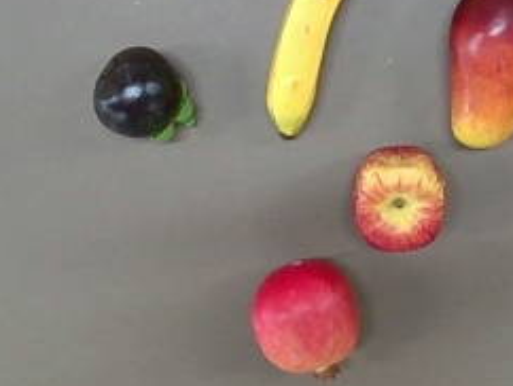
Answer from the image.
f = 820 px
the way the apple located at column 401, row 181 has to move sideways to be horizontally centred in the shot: left.
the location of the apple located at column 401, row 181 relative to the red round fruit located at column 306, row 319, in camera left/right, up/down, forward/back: 0.064m to the right, 0.095m up and 0.010m back
